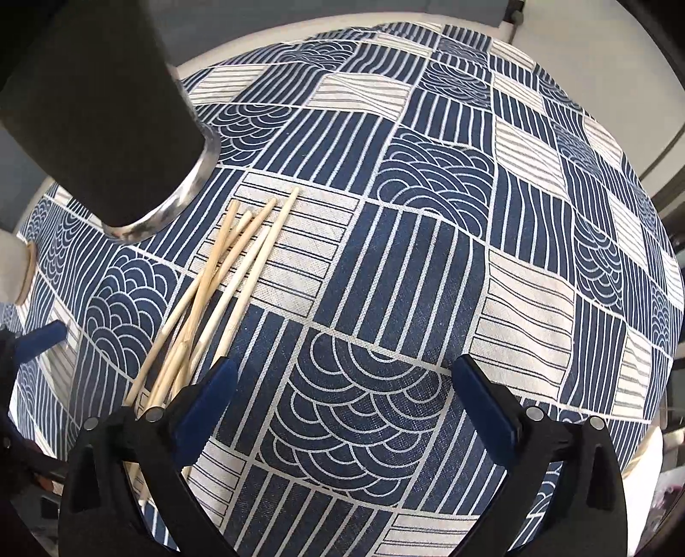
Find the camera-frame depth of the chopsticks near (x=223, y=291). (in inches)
4.9 in
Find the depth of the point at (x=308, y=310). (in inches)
4.8 in
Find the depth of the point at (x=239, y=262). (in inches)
5.1 in
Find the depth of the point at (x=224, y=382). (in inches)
3.7 in
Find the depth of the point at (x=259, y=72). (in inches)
7.5 in
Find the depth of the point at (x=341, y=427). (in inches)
4.1 in
